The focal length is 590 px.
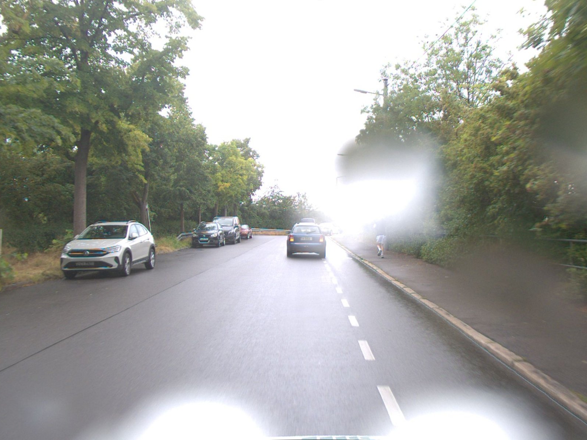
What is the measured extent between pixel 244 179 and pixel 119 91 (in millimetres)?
38748

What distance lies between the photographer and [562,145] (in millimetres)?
6037

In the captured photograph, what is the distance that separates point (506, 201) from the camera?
41.7ft

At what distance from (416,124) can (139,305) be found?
2384cm

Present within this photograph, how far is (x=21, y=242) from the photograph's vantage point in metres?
24.1

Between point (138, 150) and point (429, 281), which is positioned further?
point (138, 150)

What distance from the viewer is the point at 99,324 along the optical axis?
28.5ft

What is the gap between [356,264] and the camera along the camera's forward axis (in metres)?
21.8

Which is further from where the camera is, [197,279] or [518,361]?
[197,279]

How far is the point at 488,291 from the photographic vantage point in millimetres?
12317

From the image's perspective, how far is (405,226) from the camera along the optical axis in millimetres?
29160

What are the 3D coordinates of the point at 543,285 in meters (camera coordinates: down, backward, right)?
(1.21, -11.27, 4.83)

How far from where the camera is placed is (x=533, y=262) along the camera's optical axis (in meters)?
11.5

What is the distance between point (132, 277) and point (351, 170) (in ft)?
91.8

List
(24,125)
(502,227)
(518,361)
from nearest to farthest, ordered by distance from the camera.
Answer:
(518,361) < (502,227) < (24,125)

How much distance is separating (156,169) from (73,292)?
652 inches

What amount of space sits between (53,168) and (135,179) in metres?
3.55

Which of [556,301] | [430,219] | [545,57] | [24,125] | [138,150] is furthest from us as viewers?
[138,150]

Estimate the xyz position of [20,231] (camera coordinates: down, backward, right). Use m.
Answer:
(0.42, -23.85, -10.75)

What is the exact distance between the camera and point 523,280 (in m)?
11.8

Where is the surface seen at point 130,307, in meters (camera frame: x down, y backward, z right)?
(1.44, -10.28, -2.79)

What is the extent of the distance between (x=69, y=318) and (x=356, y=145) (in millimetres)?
26948

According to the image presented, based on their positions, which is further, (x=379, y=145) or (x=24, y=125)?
(x=379, y=145)
